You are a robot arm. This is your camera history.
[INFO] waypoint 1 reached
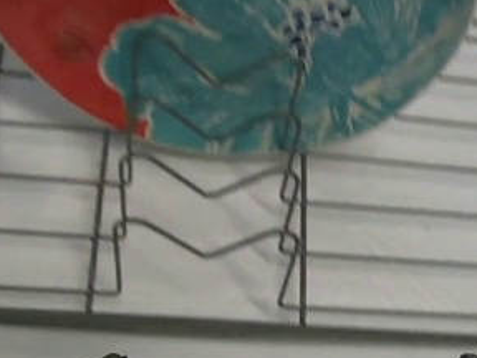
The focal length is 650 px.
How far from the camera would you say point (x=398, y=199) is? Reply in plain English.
Roughly 38.6 cm.

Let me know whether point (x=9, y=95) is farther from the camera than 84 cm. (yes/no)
No

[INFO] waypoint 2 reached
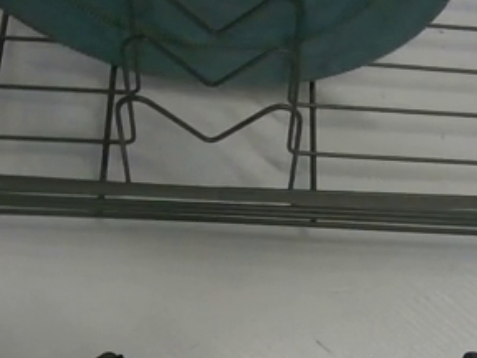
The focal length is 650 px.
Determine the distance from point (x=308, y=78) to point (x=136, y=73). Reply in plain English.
Roughly 9.2 cm in a straight line.

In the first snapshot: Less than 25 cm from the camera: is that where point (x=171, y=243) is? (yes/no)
No

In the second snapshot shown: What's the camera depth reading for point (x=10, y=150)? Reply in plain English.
I'd say 36.7 cm.

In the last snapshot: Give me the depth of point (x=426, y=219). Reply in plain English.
About 35.4 cm from the camera.

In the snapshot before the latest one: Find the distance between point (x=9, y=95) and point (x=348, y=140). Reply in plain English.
The distance is about 19.7 cm.

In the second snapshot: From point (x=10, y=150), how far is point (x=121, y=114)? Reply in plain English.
Roughly 6.2 cm.

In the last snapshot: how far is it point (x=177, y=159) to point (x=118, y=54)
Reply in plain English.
Estimated: 6.3 cm.

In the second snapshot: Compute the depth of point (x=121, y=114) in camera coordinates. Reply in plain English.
37.7 cm, roughly.

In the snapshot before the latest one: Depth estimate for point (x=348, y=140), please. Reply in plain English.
Depth: 39.7 cm.

